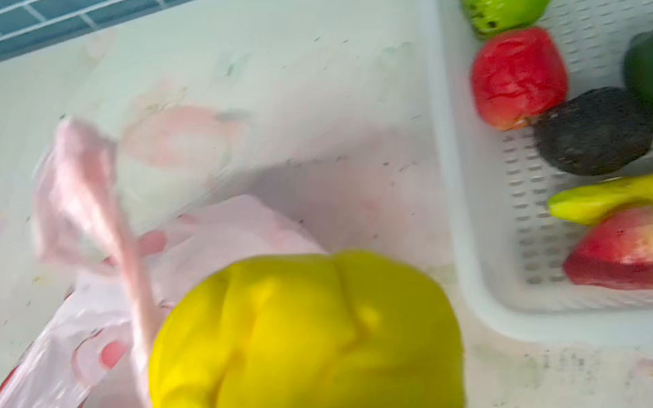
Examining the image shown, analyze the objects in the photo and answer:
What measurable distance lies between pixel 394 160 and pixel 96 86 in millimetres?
434

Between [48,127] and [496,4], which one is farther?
[48,127]

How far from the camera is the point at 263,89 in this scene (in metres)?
0.521

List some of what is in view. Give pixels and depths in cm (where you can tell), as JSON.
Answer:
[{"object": "dark avocado", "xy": [593, 131], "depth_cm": 33.9}, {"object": "yellow fruit", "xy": [304, 398], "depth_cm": 7.3}, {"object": "apple", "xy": [630, 247], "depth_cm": 30.6}, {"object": "basket", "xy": [490, 196]}]

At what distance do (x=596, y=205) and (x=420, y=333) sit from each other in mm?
322

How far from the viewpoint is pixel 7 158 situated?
626 mm

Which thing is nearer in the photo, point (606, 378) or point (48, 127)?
point (606, 378)

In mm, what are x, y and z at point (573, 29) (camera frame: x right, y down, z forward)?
(219, -146, 426)

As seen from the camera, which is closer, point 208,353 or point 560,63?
point 208,353

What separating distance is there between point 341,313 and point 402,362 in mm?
12

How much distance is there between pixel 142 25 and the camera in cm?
62.4

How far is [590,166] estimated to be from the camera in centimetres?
35.1

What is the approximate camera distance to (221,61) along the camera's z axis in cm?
55.6

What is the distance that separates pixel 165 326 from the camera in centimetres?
8.4

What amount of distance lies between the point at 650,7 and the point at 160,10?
1.903ft

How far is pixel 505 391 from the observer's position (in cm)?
35.6

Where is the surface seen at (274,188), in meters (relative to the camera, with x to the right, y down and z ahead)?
(-0.054, -0.014, 0.474)

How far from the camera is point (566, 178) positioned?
0.387m
